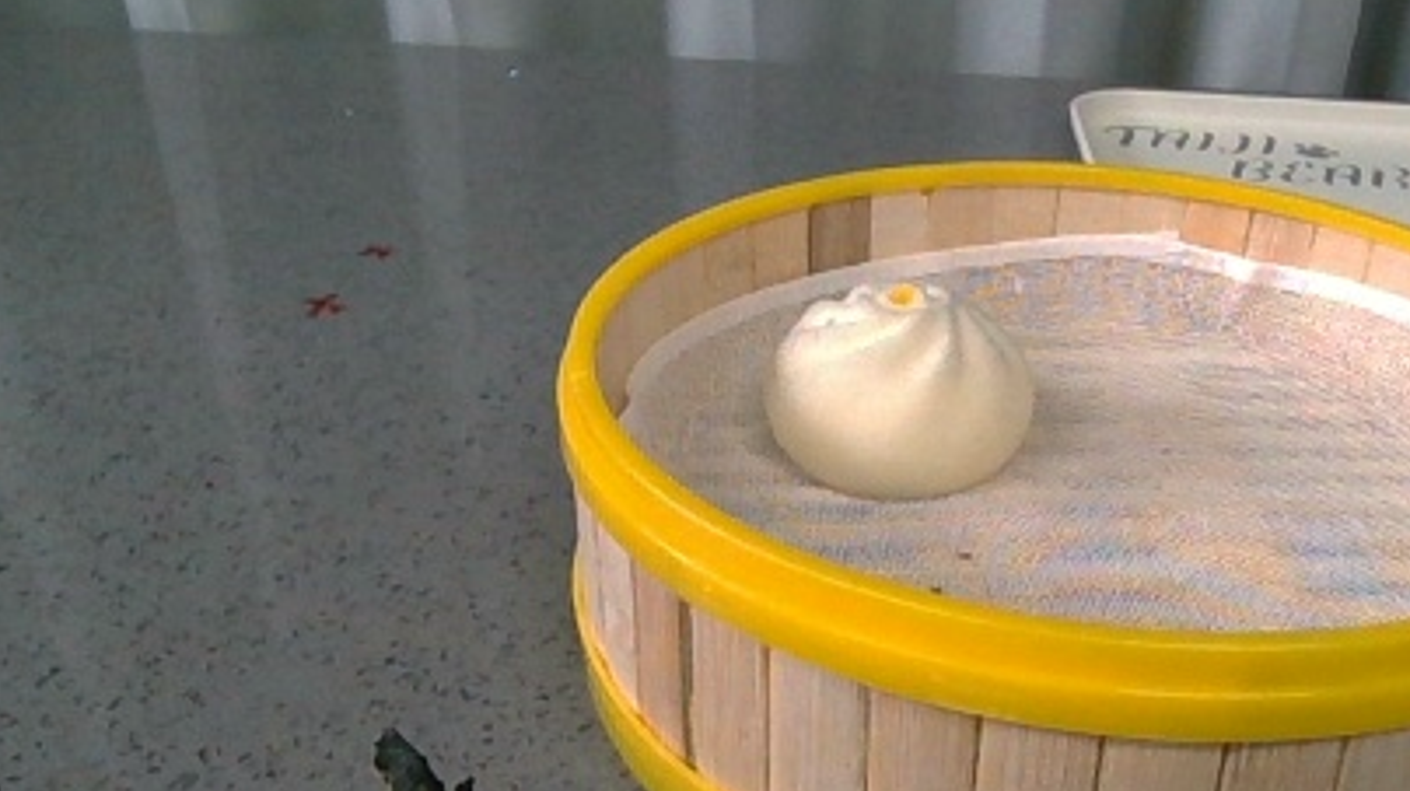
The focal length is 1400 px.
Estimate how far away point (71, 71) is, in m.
0.66
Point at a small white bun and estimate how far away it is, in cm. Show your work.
Location: (900, 393)
Edge pixels: (764, 392), (1033, 392)
Span in the image = 1033 − 764 = 269 px
Physical span ≈ 5.8 cm
Distance = focal length × physical span / span in the image = 1400 × 5.8 / 269 = 30.2 cm
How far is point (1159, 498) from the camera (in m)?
0.30
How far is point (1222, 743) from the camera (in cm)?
19.8
